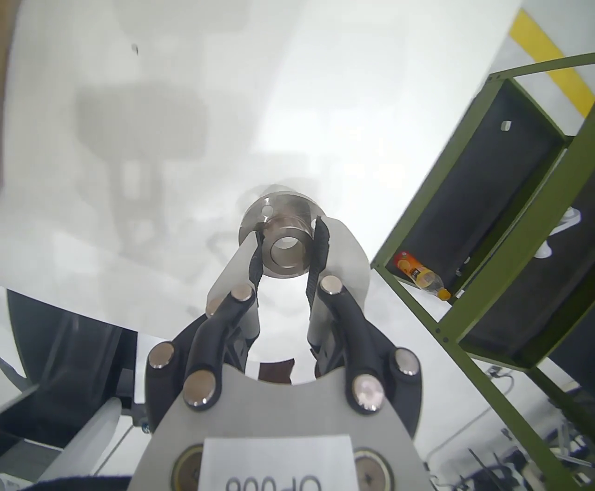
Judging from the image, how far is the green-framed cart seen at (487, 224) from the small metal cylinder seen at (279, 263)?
94.1 cm

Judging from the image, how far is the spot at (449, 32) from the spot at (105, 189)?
22.8 cm

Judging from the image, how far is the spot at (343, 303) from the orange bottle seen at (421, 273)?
70.2 cm

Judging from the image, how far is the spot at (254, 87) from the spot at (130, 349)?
73.8 cm

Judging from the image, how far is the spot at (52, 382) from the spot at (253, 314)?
80.1 cm

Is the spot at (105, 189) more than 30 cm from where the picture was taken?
No

